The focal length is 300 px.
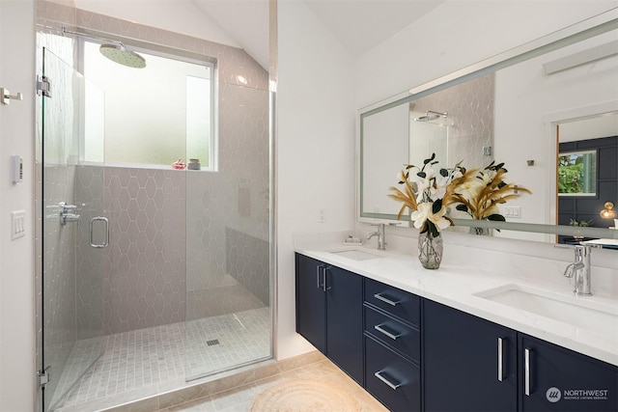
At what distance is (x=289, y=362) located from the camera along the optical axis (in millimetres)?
2322

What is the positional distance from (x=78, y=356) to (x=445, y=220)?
8.54ft

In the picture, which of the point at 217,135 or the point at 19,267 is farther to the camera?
the point at 217,135

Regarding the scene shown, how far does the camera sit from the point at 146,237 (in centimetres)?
274

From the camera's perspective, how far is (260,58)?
9.84ft

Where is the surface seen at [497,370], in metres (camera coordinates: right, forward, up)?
(0.64, 1.02, -0.55)

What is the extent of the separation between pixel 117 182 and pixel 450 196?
263 cm

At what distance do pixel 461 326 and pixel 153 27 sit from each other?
3.24 metres

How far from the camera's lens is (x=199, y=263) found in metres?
2.22

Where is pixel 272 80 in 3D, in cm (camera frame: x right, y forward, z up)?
(-27, 230, 95)

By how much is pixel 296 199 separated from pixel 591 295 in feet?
5.69

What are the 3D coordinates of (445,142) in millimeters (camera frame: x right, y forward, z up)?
(837, 1862, 390)

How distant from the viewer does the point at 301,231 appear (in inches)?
94.6

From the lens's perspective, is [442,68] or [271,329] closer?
[442,68]

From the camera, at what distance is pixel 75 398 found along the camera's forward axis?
1.86 meters

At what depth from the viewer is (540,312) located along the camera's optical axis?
1299 mm

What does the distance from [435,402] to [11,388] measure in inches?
73.3

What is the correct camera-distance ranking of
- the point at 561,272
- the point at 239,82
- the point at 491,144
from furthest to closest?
the point at 239,82, the point at 491,144, the point at 561,272

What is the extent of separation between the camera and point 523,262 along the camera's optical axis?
1.50 m

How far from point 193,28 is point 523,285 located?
3.25 m

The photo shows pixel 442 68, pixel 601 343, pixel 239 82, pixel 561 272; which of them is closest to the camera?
pixel 601 343

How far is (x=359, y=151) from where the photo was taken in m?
2.55
